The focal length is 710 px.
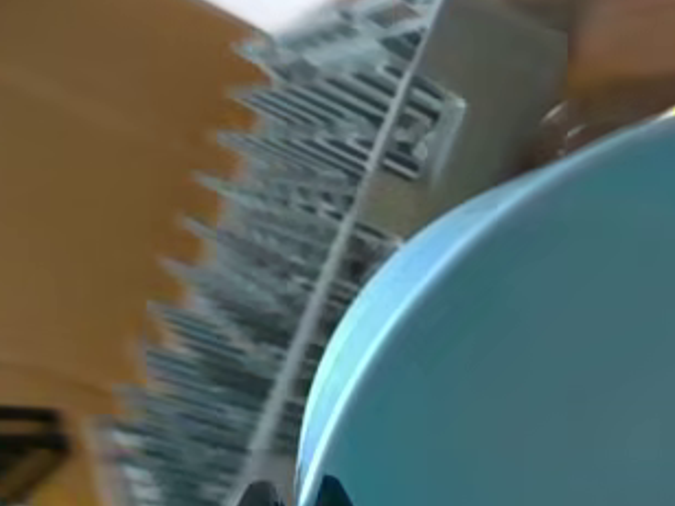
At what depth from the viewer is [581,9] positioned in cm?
48.3

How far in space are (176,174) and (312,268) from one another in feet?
1.392

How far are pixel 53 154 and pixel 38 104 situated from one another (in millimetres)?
71

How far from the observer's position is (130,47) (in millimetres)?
993

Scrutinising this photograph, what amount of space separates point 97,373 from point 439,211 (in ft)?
2.339

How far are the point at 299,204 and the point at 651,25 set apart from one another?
0.402m

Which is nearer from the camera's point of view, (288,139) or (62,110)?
(288,139)

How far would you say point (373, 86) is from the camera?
2.015 feet

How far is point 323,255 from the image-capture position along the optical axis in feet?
2.184

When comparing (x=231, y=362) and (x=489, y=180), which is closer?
(x=489, y=180)

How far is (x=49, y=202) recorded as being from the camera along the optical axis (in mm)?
969

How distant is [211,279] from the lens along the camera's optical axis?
0.899 m

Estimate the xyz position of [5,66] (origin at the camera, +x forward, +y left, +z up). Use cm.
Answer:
(94.2, 45.3, 25.4)

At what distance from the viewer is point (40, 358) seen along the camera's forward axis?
38.53 inches

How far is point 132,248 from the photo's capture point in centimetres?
100.6

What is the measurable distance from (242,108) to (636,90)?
2.261 feet

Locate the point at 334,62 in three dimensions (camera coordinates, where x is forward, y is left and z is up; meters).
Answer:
(0.656, 0.004, 0.173)

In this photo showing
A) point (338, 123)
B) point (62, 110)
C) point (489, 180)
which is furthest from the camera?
point (62, 110)

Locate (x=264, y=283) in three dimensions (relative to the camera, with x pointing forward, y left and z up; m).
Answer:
(0.762, 0.080, -0.033)

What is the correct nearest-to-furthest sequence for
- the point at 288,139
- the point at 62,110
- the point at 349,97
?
the point at 349,97 < the point at 288,139 < the point at 62,110

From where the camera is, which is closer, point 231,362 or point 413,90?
point 413,90

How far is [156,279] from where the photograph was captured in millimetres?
1019

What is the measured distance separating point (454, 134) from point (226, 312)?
0.436 m
